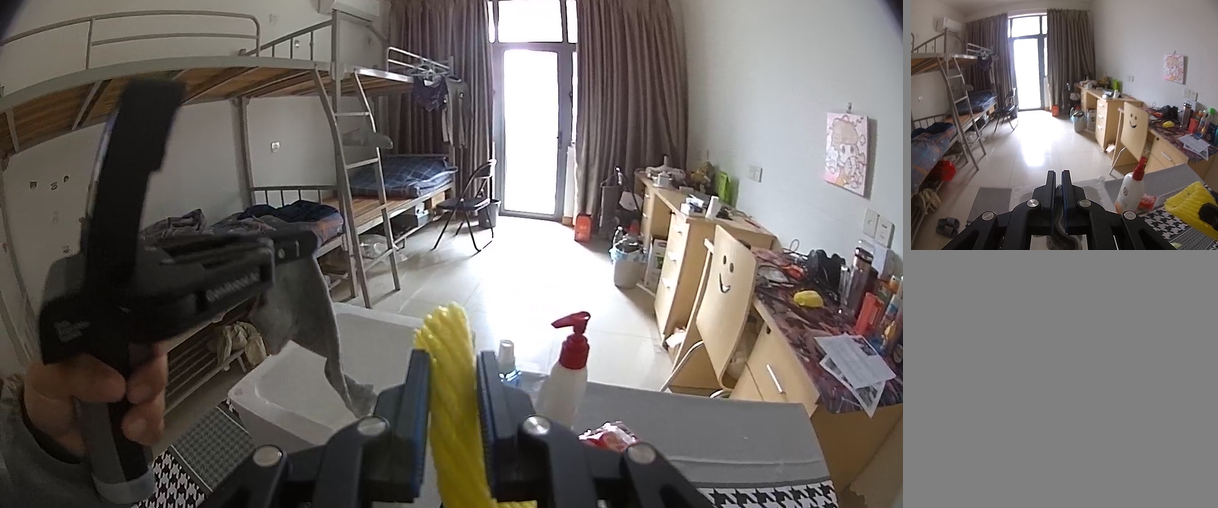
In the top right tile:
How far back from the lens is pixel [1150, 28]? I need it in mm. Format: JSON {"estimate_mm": 1297}
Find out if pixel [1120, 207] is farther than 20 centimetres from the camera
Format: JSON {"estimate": true}
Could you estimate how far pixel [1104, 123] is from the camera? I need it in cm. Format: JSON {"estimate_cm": 185}
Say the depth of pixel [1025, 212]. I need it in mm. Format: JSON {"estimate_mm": 61}
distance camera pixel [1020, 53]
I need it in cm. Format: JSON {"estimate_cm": 325}
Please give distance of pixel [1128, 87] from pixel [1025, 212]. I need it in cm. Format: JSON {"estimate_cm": 240}
